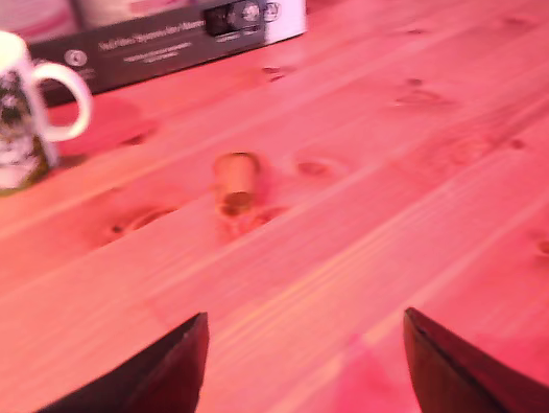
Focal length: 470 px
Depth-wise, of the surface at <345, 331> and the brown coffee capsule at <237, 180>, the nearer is the surface at <345, 331>.
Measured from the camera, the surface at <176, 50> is 16.6 inches away.
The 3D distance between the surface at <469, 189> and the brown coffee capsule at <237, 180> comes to 6.0 inches.
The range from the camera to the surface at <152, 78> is 16.8 inches.
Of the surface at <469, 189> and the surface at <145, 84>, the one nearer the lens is the surface at <469, 189>.
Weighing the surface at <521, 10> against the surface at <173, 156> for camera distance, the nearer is the surface at <173, 156>.
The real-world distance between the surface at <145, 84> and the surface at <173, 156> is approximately 4.5 inches.
